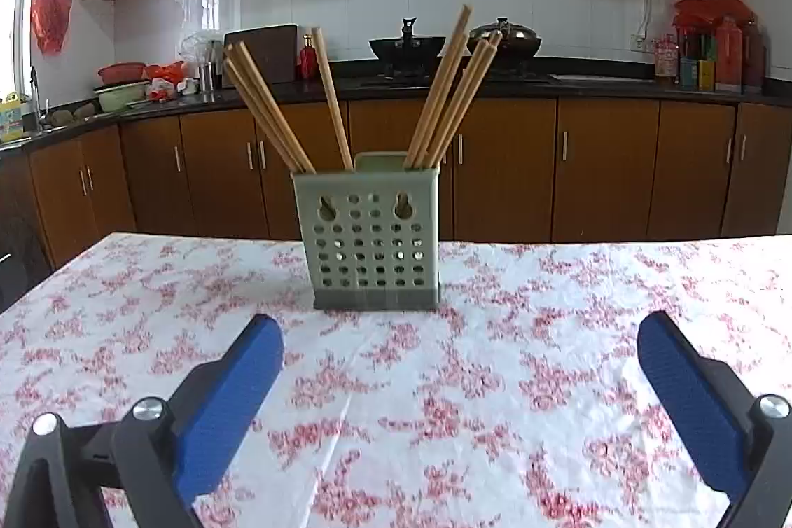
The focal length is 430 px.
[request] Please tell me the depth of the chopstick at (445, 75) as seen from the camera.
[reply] 30.6 cm
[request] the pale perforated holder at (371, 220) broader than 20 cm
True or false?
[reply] false
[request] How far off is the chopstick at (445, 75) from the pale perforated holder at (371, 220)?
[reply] 14.7 cm
